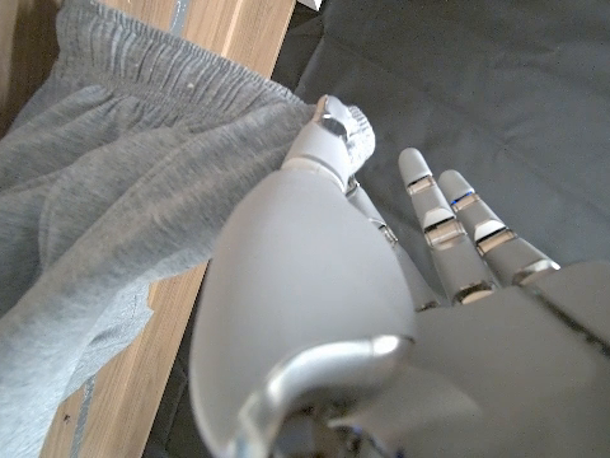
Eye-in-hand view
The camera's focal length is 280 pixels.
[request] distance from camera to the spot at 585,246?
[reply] 0.449 meters
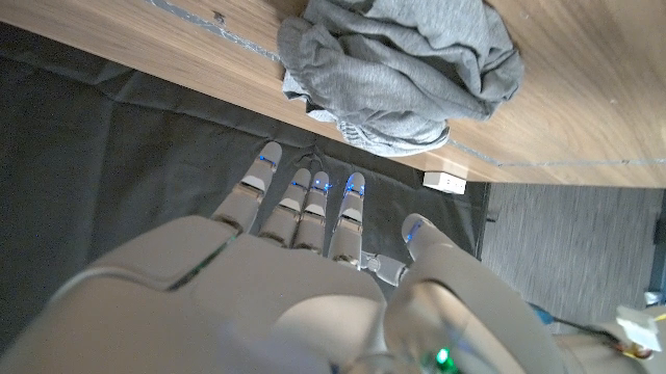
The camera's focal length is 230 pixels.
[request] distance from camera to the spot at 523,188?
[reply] 1.631 meters
